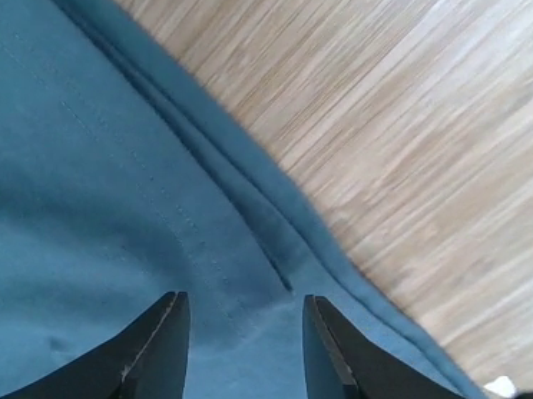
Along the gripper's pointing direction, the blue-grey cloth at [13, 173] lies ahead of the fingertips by 5.0 centimeters.
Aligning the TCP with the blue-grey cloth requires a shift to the left.
